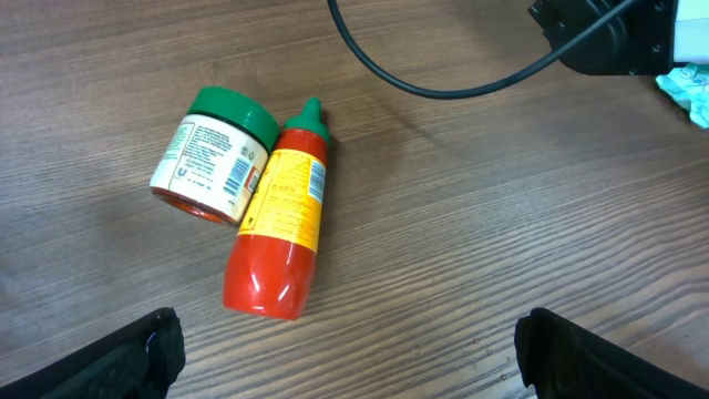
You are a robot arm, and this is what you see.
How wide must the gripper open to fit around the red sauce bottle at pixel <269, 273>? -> 50 mm
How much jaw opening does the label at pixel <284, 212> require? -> 48 mm
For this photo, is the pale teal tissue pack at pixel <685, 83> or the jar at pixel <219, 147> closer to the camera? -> the jar
